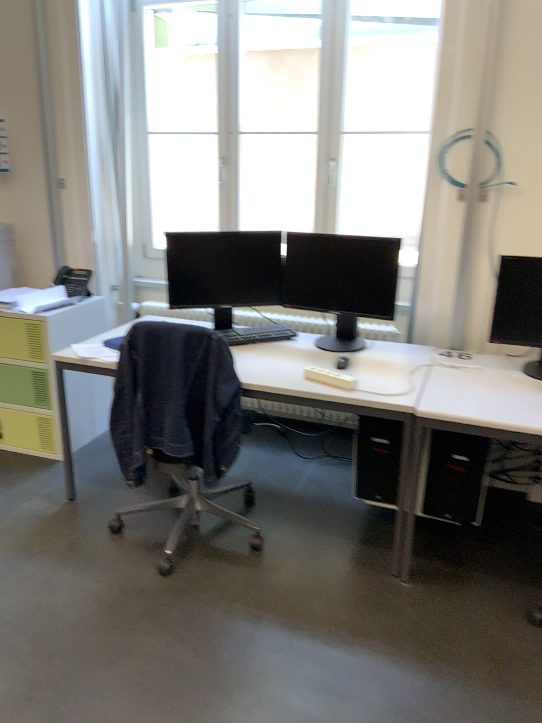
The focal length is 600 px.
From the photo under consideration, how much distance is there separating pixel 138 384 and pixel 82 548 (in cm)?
77

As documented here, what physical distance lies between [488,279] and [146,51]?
2.90m

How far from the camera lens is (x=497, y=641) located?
6.76 feet

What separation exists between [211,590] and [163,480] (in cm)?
79

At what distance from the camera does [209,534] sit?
8.52ft

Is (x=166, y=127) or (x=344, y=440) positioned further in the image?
(x=166, y=127)

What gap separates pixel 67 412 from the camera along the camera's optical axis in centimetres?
336

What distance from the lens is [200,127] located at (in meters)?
3.73

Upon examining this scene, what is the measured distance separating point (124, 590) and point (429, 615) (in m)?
1.13

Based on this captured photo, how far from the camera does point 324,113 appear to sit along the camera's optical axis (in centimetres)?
333

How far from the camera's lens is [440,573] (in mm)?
2391

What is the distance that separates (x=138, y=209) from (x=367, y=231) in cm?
148

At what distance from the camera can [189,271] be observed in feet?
9.25

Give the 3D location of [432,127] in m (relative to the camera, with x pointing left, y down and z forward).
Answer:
(-0.73, -1.02, 2.73)

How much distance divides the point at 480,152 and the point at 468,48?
16.7 inches

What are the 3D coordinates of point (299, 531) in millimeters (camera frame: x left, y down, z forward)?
(-130, 785, 2668)

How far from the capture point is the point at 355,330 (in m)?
2.93

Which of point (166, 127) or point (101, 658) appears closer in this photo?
point (101, 658)

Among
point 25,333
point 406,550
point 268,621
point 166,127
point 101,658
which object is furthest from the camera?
point 166,127

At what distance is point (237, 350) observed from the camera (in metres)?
2.72

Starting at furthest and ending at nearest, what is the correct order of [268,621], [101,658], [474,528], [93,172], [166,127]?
[166,127] → [93,172] → [474,528] → [268,621] → [101,658]

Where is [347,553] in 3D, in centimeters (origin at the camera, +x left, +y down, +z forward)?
(-32, 83, 252)

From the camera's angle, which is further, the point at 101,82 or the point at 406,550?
the point at 101,82
